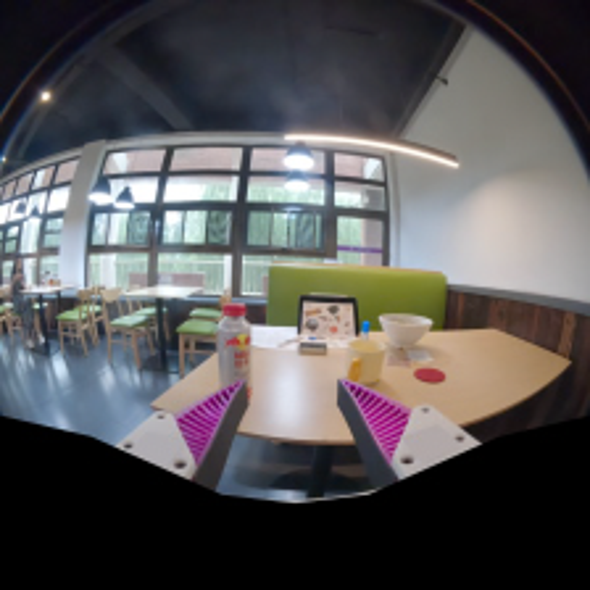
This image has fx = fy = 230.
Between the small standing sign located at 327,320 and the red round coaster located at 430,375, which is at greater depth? small standing sign
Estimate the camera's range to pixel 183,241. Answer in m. 3.064
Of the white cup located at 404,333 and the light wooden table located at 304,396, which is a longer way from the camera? white cup
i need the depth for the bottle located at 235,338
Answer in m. 0.398
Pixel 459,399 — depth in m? 0.365
